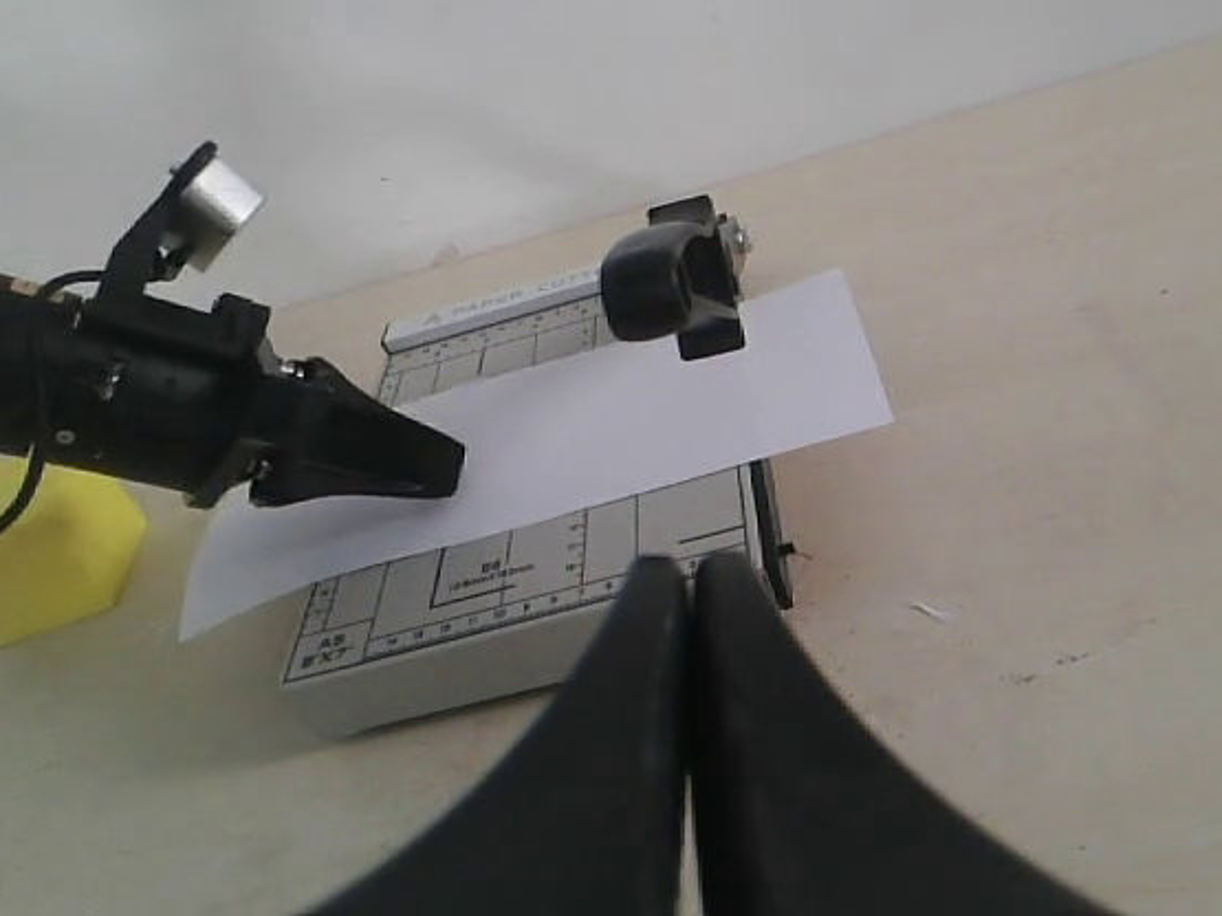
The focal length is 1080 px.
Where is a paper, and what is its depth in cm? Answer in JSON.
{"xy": [602, 426], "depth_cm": 44.6}
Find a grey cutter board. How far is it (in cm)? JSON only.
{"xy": [437, 630], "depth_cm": 38.0}
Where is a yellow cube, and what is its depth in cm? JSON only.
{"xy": [64, 558], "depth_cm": 49.8}
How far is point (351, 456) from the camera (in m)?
0.389
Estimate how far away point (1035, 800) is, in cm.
30.8
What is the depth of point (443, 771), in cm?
37.9
